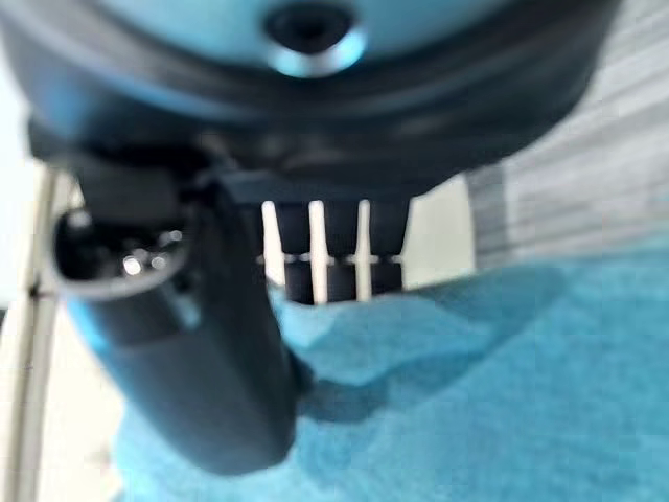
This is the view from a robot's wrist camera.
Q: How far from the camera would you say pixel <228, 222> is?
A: Roughly 2.6 in.
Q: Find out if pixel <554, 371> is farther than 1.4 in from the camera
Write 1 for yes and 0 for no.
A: 1
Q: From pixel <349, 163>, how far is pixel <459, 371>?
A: Roughly 2.6 in.
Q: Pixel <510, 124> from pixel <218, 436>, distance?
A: Roughly 3.6 in.
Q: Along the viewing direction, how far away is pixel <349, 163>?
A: Roughly 2.3 in.
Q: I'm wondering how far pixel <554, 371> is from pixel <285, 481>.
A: Roughly 3.2 in.
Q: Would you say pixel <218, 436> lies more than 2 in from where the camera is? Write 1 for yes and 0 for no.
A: 1
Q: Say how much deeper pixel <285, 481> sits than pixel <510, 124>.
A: Roughly 1.6 in.
